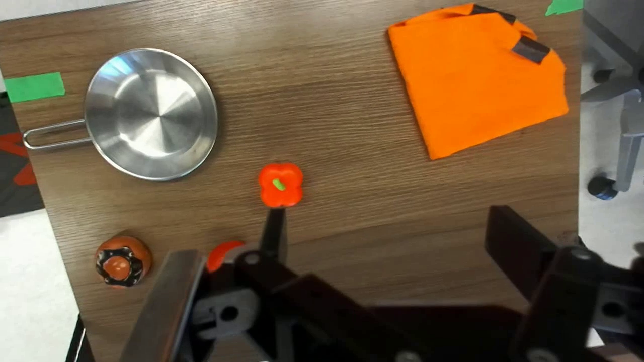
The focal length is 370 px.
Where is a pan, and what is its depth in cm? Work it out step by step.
Location: (151, 114)
Edges: (112, 164), (142, 48)
Size in the image = √((142 - 112)² + (164 - 48)²) = 120 px
Real size ≈ 12.6 cm
Depth = focal length · real size / size in the image = 370 · 12.6 / 120 = 38.9 cm
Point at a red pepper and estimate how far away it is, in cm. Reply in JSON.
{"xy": [281, 187], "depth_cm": 36.6}
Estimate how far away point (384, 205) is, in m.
0.447
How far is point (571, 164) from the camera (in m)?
0.443
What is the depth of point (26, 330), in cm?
111.6
